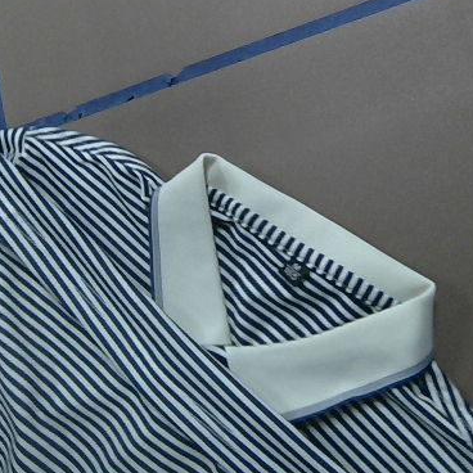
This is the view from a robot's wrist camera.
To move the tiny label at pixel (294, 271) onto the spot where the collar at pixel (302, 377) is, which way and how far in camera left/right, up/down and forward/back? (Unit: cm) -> 0.5 centimetres to the right, then 5.7 centimetres down, then 1.3 centimetres back
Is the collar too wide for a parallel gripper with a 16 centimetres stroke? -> no
